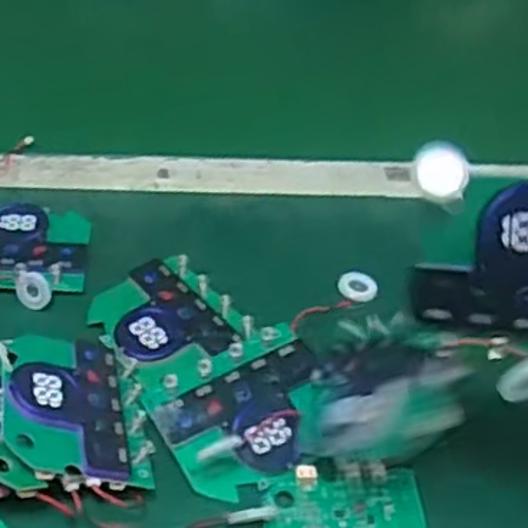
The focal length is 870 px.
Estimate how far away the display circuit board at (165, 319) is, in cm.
44.7
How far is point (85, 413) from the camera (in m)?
0.389
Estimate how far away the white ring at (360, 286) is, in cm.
46.7
